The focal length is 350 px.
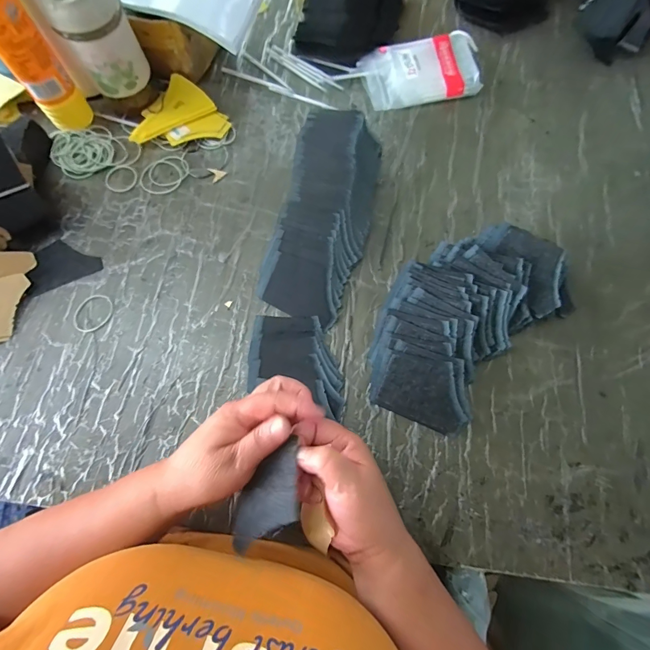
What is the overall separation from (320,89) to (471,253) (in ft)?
1.140

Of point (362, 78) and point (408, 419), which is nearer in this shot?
point (408, 419)

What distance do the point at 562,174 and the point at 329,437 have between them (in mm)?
489

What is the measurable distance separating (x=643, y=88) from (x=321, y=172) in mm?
516

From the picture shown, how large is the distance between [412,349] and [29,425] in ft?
1.397

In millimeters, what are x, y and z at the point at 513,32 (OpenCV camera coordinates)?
(305, -473, 567)

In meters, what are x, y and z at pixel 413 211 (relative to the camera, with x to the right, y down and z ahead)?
(0.119, -0.153, 0.474)

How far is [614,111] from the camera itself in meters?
0.517

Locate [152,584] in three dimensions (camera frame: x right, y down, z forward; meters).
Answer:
(-0.106, 0.160, 0.216)

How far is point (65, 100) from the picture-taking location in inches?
18.02

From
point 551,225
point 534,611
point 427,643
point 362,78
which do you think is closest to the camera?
point 427,643

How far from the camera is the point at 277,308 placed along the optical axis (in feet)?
1.418

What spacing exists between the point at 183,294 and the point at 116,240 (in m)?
0.119

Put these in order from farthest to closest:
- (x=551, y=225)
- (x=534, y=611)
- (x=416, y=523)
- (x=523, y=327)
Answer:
(x=534, y=611) > (x=551, y=225) > (x=523, y=327) > (x=416, y=523)

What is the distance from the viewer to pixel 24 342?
0.408 meters

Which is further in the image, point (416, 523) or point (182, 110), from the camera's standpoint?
point (182, 110)

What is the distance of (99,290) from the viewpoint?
1.417 feet

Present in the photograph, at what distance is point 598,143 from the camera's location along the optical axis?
50.2cm

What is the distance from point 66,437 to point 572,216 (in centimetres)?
67.1

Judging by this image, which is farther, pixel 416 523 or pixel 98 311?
pixel 98 311

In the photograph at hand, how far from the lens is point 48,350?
15.95 inches

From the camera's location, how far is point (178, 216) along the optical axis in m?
0.464

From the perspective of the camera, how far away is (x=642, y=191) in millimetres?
479
